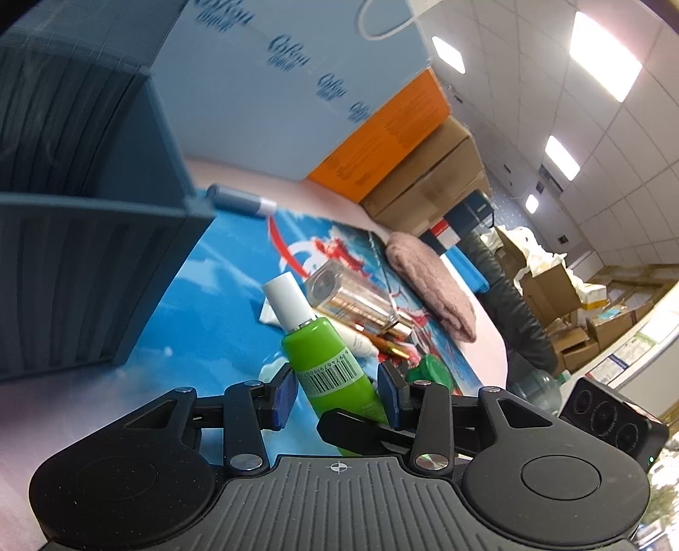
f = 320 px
Is pixel x=477, y=475 nearer the camera than the pink cloth near x=433, y=284, or is it the reverse?
pixel x=477, y=475
Can you estimate how far the dark blue ribbed bin near x=85, y=237 is from the pink cloth near x=433, y=284 (millimetres)?
520
Need depth of the dark blue ribbed bin near x=85, y=237 from the camera. Answer in millimetres.
57
Estimate how far pixel x=477, y=475 lies from pixel x=342, y=521 in the physical scene. Answer in millimetres.
28
